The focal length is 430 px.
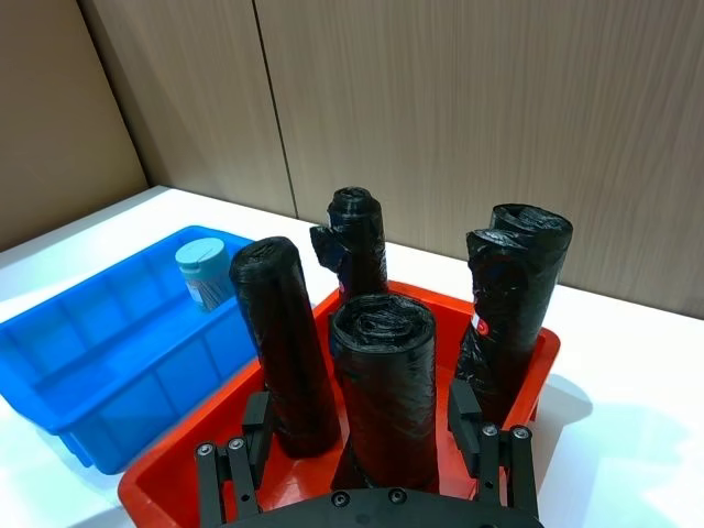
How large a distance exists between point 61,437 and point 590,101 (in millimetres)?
490

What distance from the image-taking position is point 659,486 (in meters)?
0.274

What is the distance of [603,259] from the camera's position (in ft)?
1.378

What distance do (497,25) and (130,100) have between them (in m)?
0.673

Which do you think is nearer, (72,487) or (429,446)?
(429,446)

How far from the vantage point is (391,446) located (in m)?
0.204

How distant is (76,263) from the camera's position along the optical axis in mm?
631

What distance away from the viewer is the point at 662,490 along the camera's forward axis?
271mm

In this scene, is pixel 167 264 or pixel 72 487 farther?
pixel 167 264

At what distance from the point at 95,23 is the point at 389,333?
82.7cm

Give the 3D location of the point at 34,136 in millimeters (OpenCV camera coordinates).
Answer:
(-517, -209, 704)

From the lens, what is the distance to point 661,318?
15.70 inches

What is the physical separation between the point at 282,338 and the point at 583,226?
31.9cm

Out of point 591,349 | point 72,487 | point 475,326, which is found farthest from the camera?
point 591,349

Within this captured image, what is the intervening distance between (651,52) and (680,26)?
2.0 centimetres

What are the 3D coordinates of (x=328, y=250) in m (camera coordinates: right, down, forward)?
(-0.016, -0.010, 0.319)

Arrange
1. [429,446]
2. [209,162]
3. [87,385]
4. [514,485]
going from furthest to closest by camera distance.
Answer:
[209,162]
[87,385]
[429,446]
[514,485]

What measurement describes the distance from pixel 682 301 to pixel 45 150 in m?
0.907

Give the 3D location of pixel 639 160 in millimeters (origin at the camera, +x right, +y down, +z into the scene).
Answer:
(242, -88, 360)

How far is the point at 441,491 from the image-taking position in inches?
11.20

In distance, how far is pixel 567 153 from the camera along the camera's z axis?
1.285ft

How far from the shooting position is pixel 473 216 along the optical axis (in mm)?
484

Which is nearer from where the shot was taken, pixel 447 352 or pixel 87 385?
pixel 447 352
